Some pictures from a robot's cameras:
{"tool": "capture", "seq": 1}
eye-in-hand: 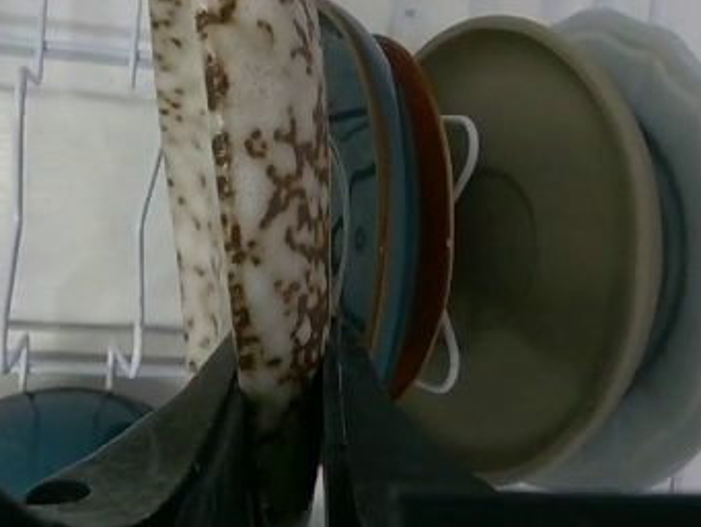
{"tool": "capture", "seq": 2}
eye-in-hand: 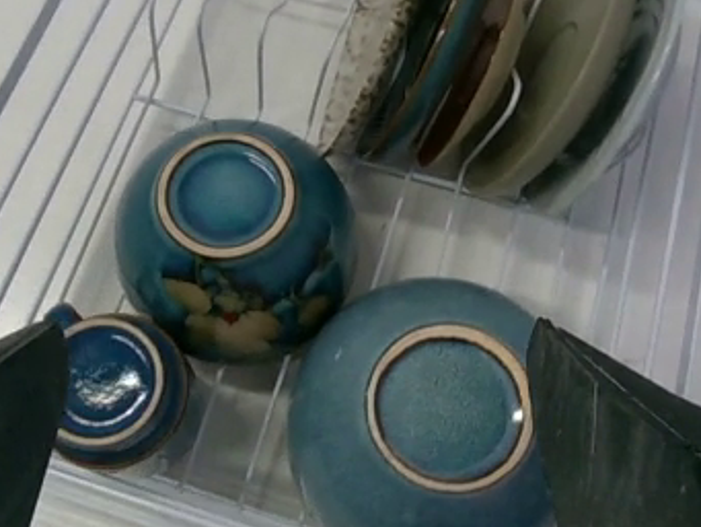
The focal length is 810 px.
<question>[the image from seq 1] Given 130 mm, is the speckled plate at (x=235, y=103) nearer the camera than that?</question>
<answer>Yes.</answer>
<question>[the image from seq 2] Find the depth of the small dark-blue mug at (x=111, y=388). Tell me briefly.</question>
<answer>Estimated at 311 mm.</answer>
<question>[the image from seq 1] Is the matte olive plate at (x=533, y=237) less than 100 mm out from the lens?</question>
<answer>No.</answer>
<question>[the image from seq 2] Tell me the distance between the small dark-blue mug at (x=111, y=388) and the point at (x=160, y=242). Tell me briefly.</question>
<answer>71 mm</answer>
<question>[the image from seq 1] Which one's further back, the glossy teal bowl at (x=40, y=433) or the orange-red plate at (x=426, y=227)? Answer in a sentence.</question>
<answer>The glossy teal bowl is farther.</answer>
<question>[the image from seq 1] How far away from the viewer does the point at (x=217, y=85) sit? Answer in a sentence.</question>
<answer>I'd say 101 mm.</answer>
